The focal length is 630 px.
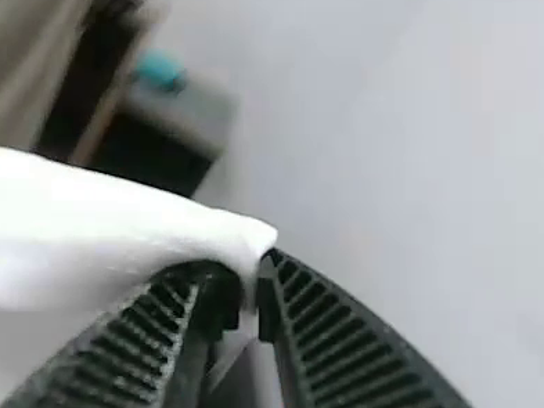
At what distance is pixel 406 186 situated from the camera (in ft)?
3.46

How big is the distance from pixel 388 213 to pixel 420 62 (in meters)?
0.30

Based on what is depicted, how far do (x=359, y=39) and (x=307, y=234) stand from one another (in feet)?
1.46

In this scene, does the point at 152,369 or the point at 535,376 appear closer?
the point at 152,369

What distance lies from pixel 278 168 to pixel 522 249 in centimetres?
75.5

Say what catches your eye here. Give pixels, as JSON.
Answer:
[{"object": "white shirt", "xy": [18, 224]}]

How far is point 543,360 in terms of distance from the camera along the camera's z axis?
71.7 cm

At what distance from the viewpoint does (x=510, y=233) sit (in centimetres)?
82.2

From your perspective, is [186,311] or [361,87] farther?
[361,87]

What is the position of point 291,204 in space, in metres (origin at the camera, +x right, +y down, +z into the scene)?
(0.042, 0.000, 1.374)

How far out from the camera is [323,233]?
1.23 metres

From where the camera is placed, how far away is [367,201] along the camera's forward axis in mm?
1133

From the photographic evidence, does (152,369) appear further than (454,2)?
No

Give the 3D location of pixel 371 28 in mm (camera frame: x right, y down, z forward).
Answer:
(215, -378, 1322)

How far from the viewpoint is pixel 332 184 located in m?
1.25

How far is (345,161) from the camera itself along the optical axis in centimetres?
124.2

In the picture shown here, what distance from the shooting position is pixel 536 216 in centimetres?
79.5

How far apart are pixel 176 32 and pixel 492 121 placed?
982 millimetres
